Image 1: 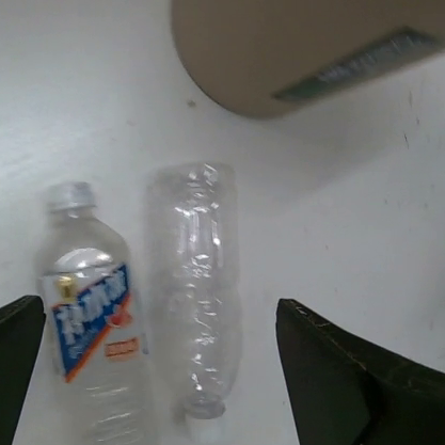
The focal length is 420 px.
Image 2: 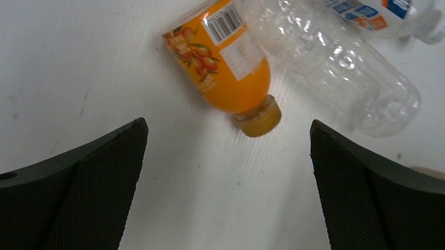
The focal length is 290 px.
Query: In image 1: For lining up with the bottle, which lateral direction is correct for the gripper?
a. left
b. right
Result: a
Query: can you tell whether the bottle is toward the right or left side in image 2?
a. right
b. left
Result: a
